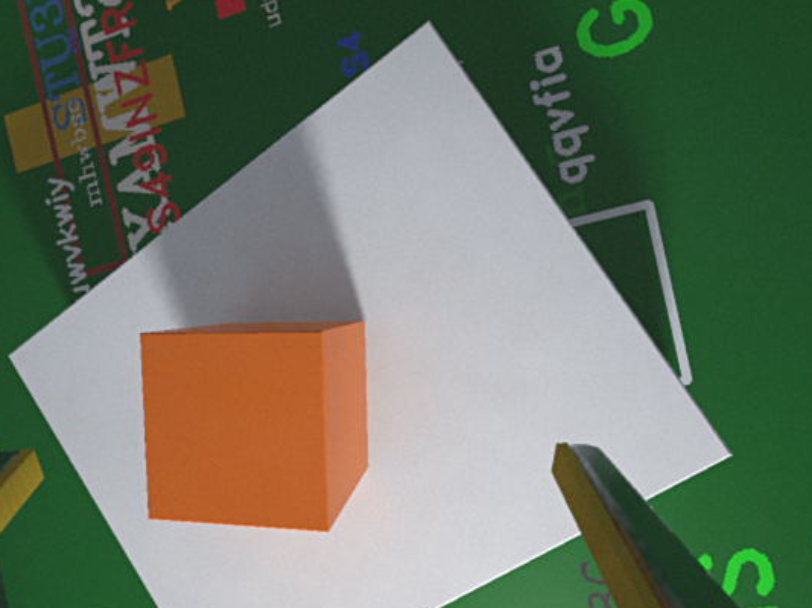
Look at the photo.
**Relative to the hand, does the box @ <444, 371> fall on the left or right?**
right

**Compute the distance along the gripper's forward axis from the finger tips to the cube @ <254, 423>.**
26 millimetres

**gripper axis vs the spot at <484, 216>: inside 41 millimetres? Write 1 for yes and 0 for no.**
0

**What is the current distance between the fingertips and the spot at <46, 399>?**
148 millimetres

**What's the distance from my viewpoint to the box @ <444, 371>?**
164 millimetres

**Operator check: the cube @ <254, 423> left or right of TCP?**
left

